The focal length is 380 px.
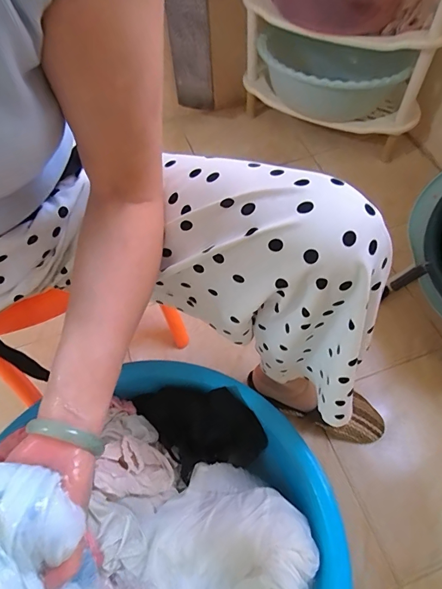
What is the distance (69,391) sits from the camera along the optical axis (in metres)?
0.316

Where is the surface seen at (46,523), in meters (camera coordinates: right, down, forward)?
(-0.125, 0.163, 0.274)

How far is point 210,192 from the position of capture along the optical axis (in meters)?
0.344

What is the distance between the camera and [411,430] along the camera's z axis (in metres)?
0.675

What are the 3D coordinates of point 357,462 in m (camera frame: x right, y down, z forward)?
(0.232, 0.285, 0.651)

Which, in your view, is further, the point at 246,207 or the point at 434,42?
the point at 434,42

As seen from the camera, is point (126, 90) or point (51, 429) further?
point (51, 429)

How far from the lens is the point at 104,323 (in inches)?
12.78

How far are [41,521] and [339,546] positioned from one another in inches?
14.06

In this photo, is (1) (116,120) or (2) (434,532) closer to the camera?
(1) (116,120)

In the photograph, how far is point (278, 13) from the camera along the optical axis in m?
0.864

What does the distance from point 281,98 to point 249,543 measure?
3.247 ft

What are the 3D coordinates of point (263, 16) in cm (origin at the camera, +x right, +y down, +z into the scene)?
(9.9, -64.5, 88.8)

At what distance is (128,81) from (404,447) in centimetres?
69.2

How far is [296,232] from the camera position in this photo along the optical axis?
302 mm

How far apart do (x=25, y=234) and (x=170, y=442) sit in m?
0.358

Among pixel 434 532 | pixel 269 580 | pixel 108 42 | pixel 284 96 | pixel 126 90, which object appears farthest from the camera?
pixel 284 96

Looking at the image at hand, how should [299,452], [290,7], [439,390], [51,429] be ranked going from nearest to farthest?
[51,429], [299,452], [439,390], [290,7]

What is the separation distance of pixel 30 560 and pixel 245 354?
1.793 ft

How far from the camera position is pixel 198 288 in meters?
0.404

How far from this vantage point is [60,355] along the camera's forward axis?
0.327 metres

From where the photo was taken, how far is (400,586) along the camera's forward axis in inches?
22.04

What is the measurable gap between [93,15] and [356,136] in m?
0.985
